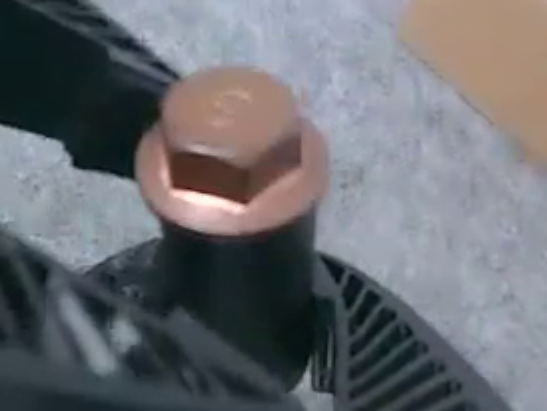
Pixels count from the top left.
Q: Tell me how far into the scene the black sleeve near (228, 298) sits, measured from the camera.
A: Approximately 4.4in
Q: Now find how far the spot at pixel (234, 226) is from the black sleeve near (228, 298).
A: Approximately 0.6in
Q: How far apart, point to point, are the spot at pixel (210, 278) and the spot at pixel (486, 202)?
A: Approximately 9.9in
Q: Say which is nearer to the lens: the spot at pixel (210, 278) or the spot at pixel (486, 202).
A: The spot at pixel (210, 278)
